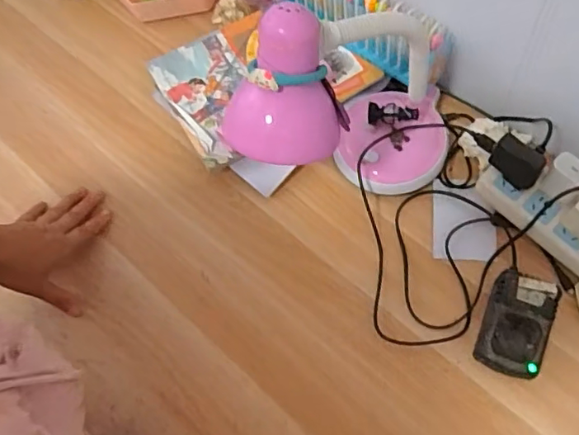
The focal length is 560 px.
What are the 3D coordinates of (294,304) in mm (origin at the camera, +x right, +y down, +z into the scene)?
(8, 99, 637)

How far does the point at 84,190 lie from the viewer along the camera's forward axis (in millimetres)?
732

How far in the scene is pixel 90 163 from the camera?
755 millimetres

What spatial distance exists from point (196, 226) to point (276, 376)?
0.678 ft

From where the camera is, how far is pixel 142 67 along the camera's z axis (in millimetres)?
798

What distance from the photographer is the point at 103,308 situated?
67.7cm

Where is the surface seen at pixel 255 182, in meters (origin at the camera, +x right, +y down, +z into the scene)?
(-0.040, -0.044, 0.703)

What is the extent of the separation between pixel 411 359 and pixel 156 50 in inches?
21.48

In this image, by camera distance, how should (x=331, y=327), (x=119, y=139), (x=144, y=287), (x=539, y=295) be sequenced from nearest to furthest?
1. (x=539, y=295)
2. (x=331, y=327)
3. (x=144, y=287)
4. (x=119, y=139)

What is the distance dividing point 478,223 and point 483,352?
0.155 metres

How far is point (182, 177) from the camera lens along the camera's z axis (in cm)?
72.7

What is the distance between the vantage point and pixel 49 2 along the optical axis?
0.890 metres

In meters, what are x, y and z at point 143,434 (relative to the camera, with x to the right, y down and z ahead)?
(-0.150, 0.227, 0.604)

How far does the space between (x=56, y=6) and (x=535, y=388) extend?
2.798 ft

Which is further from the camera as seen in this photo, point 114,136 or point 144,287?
point 114,136

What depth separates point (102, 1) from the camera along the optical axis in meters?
0.875

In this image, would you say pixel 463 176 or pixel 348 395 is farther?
pixel 463 176

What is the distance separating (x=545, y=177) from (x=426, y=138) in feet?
0.483

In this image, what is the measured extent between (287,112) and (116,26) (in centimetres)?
44.8

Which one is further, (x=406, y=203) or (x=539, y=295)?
(x=406, y=203)

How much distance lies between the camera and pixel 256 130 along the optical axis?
1.753 ft

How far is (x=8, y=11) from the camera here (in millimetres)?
886

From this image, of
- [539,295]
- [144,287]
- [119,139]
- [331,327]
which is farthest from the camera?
[119,139]
